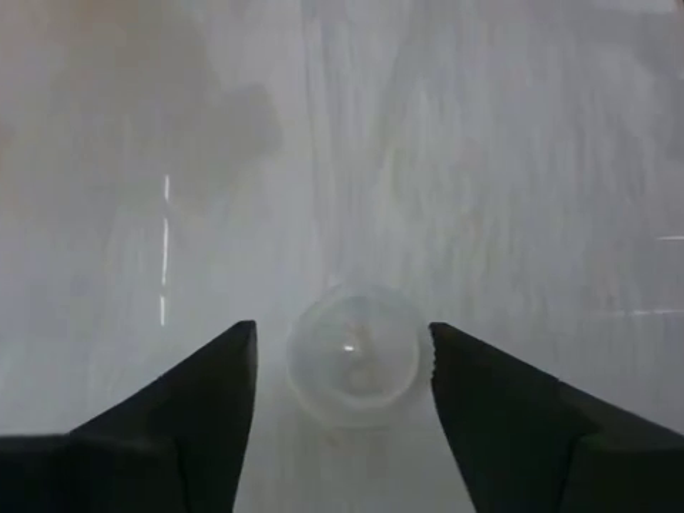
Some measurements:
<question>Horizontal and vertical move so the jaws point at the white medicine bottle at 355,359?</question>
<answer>The sideways and vertical offset from the gripper's axis to the white medicine bottle at 355,359 is 0.011 metres to the right and 0.043 metres down.</answer>
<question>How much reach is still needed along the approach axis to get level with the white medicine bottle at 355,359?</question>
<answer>The fingertips would draw level with the white medicine bottle at 355,359 after a forward move of 0.061 metres.</answer>
